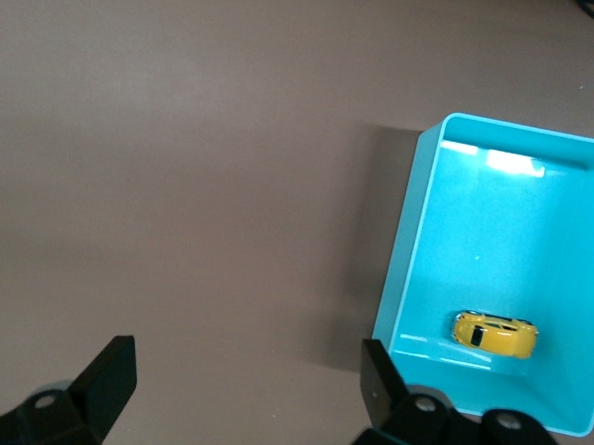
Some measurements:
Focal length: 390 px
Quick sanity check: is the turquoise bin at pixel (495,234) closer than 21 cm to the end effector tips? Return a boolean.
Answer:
False
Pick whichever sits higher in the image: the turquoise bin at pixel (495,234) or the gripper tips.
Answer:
The turquoise bin at pixel (495,234)
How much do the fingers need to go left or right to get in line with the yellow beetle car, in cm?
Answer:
28.6 to the right
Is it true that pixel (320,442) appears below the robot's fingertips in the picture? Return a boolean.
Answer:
True
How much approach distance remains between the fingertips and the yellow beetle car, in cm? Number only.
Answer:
29.8
